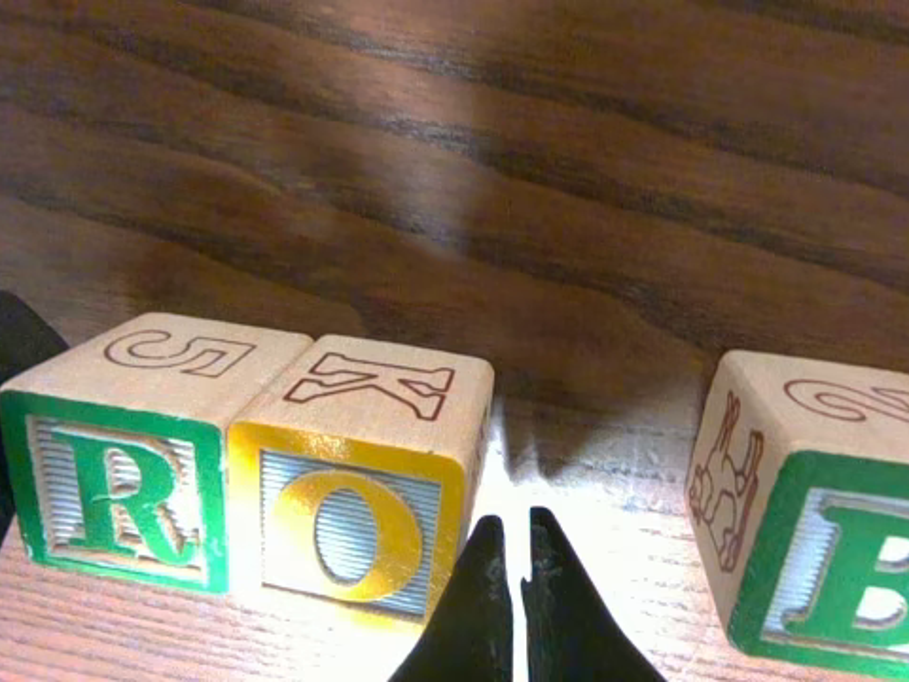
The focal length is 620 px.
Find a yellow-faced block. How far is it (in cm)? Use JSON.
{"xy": [356, 438], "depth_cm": 7.4}
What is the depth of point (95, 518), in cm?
8.1
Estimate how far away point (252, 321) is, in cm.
10.2
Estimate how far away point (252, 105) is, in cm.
9.0
